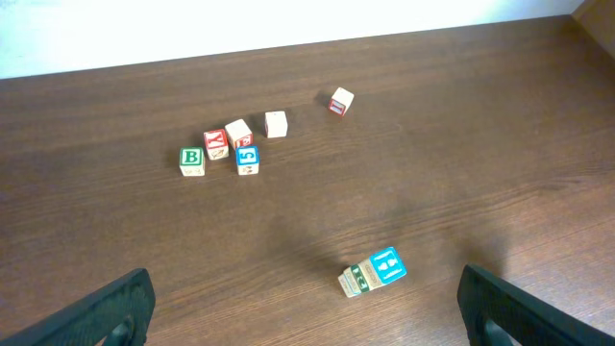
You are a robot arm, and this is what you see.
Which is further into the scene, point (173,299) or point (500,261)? Point (500,261).
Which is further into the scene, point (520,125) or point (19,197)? Point (520,125).
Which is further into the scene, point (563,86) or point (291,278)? Point (563,86).
